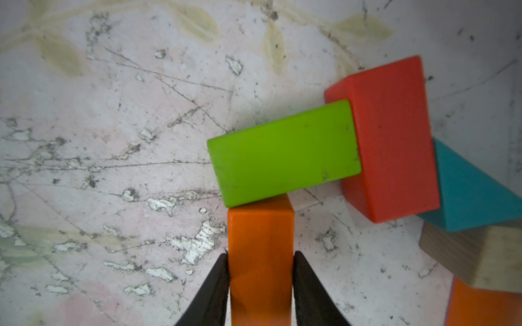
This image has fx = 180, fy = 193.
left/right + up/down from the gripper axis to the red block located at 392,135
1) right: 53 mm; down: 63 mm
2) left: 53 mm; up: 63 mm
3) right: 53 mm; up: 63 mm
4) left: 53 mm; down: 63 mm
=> 3
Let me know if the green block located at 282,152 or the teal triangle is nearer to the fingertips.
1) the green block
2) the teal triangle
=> 1
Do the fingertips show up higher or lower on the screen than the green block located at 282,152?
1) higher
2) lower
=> 2
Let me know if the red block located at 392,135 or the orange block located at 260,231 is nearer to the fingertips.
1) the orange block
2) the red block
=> 1
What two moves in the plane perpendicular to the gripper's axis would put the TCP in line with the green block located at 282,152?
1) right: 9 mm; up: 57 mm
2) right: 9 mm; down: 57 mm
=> 1
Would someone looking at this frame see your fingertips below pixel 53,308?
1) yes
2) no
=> 2
